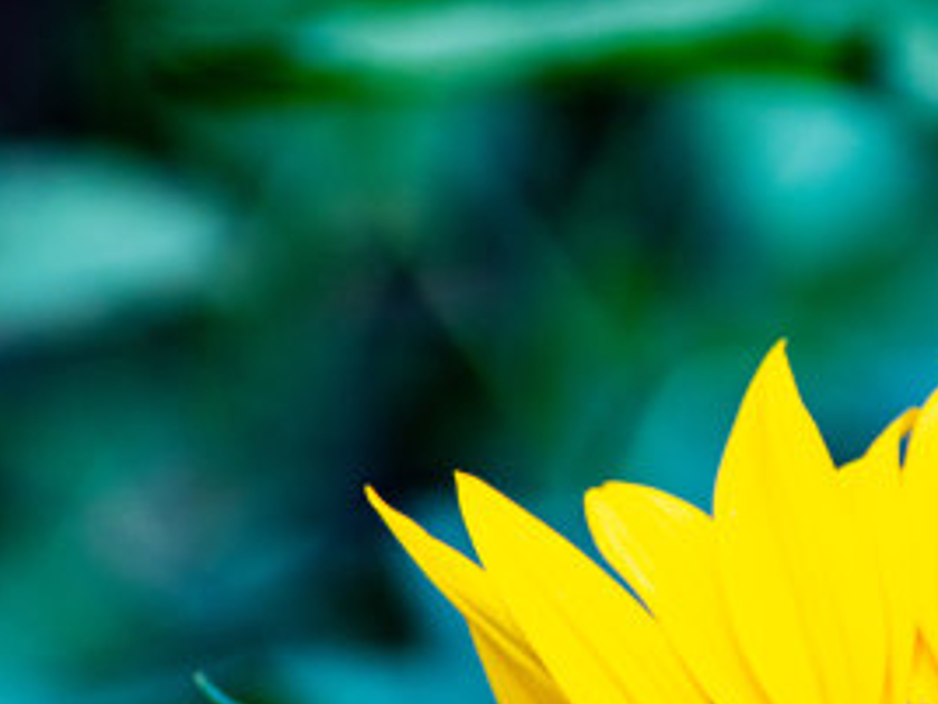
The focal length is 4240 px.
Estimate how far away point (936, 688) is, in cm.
61.1
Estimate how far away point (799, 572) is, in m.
0.599
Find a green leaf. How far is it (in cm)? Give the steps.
Pixel: (568, 33)
Endpoints: (169, 68), (876, 5)
Size in the image = √((876 - 169)² + (68 - 5)²) = 710 px
Physical size ≈ 14.9 cm
Distance from the camera = focal length · physical size / size in the image = 4240 · 14.9 / 710 = 89.0 cm
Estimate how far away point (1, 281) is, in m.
1.088
